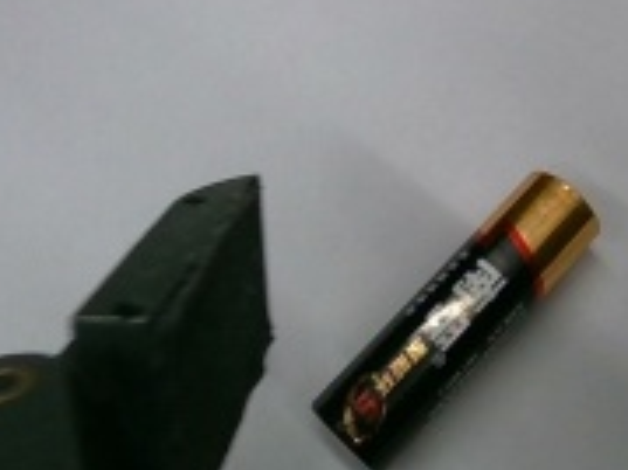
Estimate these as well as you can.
1. From the camera's viewpoint, is the spot at (166, 457) closer in than the spot at (331, 19)? True or false?
true
2. From the camera's viewpoint, is the spot at (482, 464) closer in than the spot at (208, 89)? True or false?
true
3. From the camera's viewpoint, is the spot at (170, 12) closer in than the spot at (338, 282)? True or false?
false
4. I need to know if the spot at (496, 110) is closer than 32 centimeters to the camera. True or false?
true
